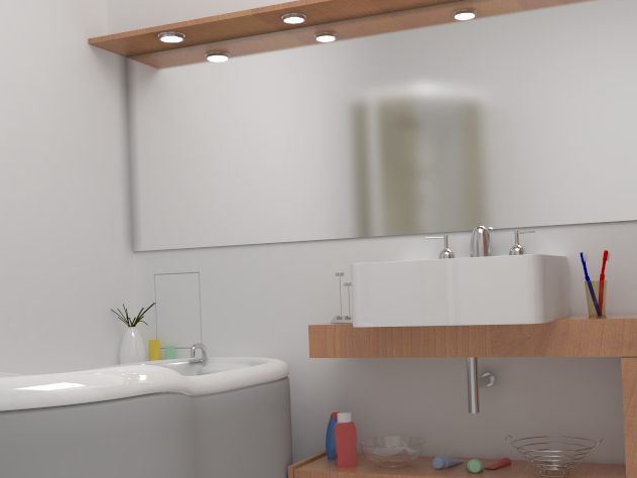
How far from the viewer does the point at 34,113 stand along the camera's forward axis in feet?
11.7

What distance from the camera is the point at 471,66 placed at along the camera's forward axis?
11.3 feet

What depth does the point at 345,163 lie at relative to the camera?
365cm

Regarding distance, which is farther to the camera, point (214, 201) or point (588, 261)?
point (214, 201)

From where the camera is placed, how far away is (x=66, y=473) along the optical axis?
218cm

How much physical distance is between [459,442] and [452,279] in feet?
2.78

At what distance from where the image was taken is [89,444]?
2225 millimetres

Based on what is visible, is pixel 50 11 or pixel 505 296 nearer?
pixel 505 296

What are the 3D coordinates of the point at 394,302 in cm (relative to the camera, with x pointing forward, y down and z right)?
(297, 21, 25)

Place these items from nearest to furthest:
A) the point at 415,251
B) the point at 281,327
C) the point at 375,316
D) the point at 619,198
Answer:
the point at 375,316 < the point at 619,198 < the point at 415,251 < the point at 281,327

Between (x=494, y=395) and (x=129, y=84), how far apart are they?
7.01ft

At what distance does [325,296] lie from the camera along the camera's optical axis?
145 inches

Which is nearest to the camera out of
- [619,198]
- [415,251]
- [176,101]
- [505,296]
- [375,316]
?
[505,296]

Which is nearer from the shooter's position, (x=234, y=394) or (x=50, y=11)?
(x=234, y=394)

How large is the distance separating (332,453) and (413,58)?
158cm

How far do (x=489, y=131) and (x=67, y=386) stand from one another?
1.90 meters

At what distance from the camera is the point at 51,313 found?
357 centimetres

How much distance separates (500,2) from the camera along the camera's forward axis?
340cm

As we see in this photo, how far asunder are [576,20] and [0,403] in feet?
7.78

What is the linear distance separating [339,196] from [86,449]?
1729 millimetres

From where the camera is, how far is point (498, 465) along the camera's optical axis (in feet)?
10.4

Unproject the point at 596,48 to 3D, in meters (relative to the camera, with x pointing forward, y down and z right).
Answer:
(3.25, -0.69, 1.01)

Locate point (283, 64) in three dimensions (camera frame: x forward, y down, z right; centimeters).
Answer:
(378, -73, -14)
